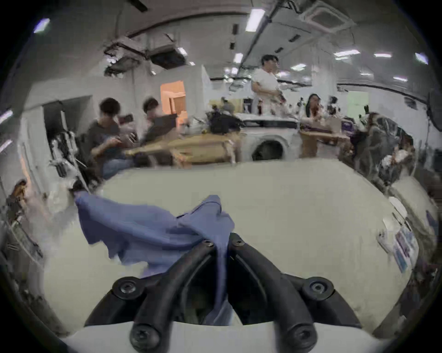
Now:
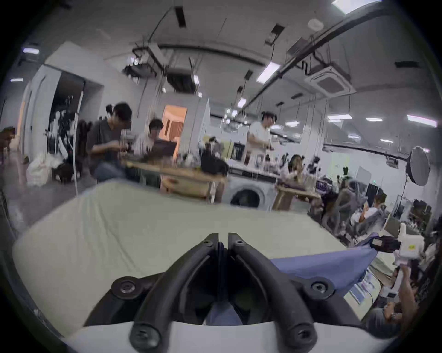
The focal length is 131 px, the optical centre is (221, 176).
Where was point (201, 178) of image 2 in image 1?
[212, 141]
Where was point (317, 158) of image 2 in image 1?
[334, 98]
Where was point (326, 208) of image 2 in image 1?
[356, 151]
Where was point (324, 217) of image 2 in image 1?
[355, 160]
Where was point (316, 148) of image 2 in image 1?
[331, 88]
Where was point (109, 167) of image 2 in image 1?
[114, 163]
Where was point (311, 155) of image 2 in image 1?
[327, 96]
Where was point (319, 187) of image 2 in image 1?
[345, 127]
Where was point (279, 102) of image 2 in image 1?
[278, 48]
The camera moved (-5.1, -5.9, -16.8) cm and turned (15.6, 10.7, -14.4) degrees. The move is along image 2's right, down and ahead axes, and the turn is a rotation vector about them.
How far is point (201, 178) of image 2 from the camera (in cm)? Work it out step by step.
Match in image 1: (212, 141)
Lens distortion: small
With the camera's turn undone = (212, 141) rotated by (-15.6, -10.7, 14.4) degrees = (192, 173)
Shift in x = 192 - 201 = -9 px, too small to triangulate
Depth by eye ~ 113.3 cm
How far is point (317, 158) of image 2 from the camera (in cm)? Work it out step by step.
Match in image 1: (334, 98)
Lens distortion: too large to triangulate
Depth by eye ~ 367.7 cm
